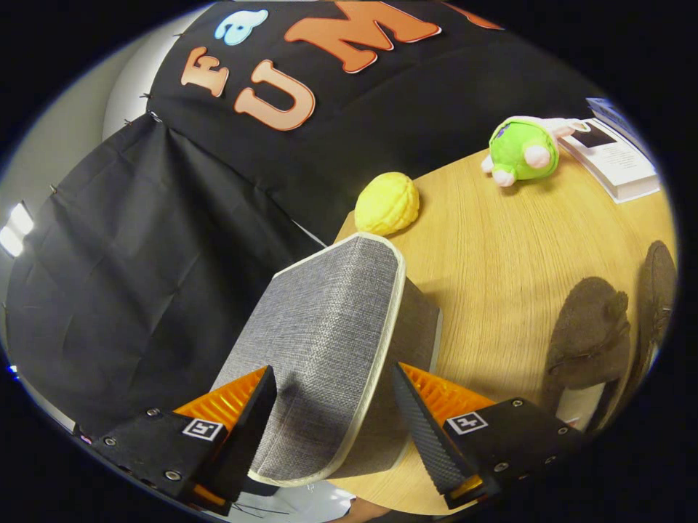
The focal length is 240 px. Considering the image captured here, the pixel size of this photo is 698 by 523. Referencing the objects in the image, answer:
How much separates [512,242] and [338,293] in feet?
0.867

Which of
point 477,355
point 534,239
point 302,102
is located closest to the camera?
point 477,355

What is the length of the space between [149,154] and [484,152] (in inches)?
51.96

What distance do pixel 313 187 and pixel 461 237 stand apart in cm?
71.0

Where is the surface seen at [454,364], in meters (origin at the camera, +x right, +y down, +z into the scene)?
(0.121, 0.130, 0.226)

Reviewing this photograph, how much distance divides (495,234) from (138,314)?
43.03 inches

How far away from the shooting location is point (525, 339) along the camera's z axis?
0.183 metres

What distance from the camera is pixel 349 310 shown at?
16.8 cm

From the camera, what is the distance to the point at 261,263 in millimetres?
955

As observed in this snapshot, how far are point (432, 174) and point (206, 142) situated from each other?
97.1 cm

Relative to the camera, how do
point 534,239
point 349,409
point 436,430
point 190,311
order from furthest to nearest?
point 190,311 → point 534,239 → point 349,409 → point 436,430

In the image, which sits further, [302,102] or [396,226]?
[302,102]

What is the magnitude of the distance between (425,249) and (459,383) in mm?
273

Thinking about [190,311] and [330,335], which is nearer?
[330,335]

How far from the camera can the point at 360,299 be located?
0.176 metres

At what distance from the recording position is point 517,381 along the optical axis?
157mm

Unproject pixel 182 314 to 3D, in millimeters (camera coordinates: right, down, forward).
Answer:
(-618, 224, 709)

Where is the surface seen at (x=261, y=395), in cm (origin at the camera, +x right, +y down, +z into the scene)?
(-4.7, 8.4, 10.4)

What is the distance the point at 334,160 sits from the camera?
2.532ft

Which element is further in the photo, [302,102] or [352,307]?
[302,102]

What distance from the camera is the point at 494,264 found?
0.280 meters

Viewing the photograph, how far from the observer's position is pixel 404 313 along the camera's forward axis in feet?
0.715

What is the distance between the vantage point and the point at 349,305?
17.1 cm
